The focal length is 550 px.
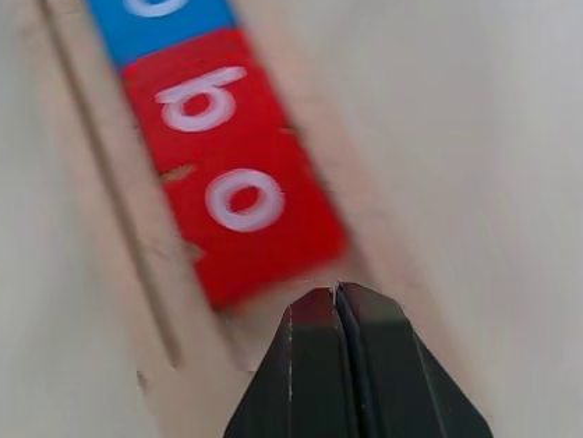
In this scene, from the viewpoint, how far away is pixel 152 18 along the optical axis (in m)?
0.13

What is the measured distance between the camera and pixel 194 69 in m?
0.12

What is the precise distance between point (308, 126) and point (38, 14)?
0.07 metres

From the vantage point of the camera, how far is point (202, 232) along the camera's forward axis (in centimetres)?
10.6

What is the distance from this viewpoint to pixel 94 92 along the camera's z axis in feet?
0.40

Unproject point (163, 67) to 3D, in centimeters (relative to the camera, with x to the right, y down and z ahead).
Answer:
(-2.7, -3.2, 12.2)

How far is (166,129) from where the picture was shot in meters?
0.12

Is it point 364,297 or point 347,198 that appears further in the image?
point 347,198

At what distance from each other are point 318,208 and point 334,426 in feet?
0.18

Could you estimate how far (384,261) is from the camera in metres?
0.11

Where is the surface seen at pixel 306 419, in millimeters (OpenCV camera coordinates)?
(2, 23, 60)

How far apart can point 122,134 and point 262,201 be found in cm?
3.3

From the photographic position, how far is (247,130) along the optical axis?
0.11 metres

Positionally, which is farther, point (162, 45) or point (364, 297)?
point (162, 45)

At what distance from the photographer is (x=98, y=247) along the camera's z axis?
4.16 inches

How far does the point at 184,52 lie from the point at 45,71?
31 mm

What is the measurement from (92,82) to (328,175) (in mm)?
54

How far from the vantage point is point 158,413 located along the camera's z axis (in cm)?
9.4

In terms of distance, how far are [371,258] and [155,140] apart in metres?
0.05

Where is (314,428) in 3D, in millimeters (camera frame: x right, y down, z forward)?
(3, 23, 59)
